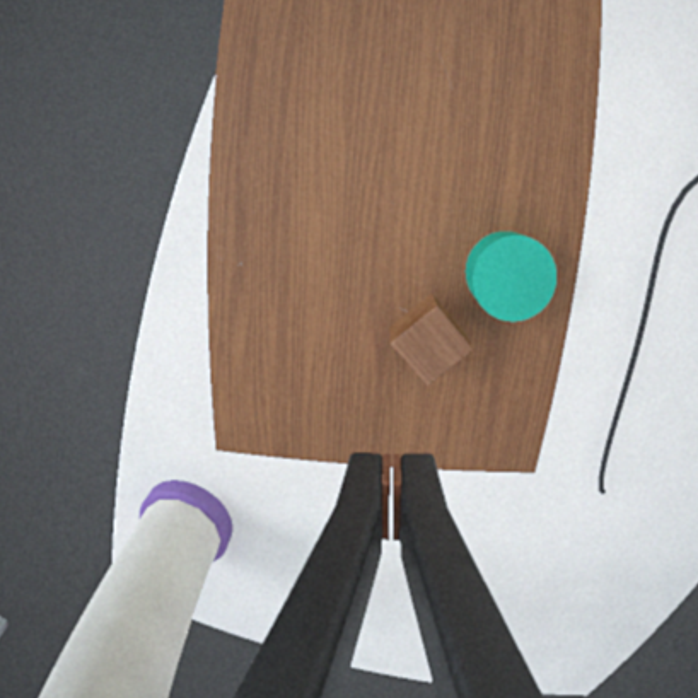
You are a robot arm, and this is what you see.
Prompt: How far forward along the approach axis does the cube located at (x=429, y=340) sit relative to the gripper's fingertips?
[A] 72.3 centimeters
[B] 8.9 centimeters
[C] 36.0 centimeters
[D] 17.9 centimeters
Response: D

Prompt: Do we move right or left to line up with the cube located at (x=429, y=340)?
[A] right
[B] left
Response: A

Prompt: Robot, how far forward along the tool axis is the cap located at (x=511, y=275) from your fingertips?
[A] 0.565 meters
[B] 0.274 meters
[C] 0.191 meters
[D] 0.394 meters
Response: C

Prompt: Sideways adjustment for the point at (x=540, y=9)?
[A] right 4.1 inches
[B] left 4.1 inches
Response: A

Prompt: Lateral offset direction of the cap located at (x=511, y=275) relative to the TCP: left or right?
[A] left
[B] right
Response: B

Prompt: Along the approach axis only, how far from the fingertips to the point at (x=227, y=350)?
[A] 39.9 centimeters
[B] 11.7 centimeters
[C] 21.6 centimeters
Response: C

